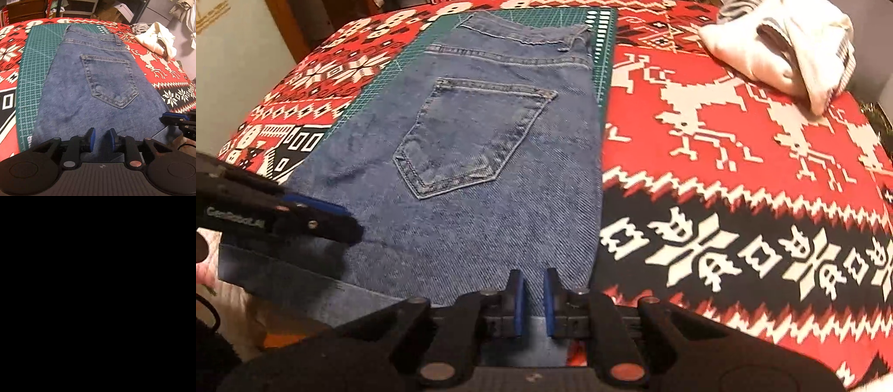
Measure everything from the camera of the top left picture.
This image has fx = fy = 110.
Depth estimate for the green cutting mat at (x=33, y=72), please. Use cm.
20.0 centimetres.
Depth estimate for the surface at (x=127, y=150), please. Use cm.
7.2 centimetres.
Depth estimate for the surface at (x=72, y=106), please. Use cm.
17.5 centimetres.
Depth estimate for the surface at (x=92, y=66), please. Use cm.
21.9 centimetres.
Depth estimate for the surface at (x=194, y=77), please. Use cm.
103.1 centimetres.
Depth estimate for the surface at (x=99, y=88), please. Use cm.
20.3 centimetres.
